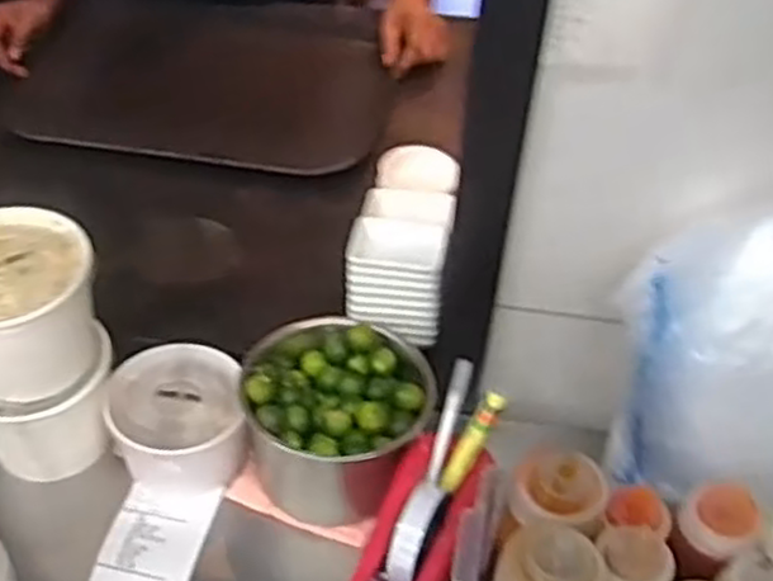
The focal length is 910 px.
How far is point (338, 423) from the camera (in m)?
0.728
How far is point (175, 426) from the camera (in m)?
0.764
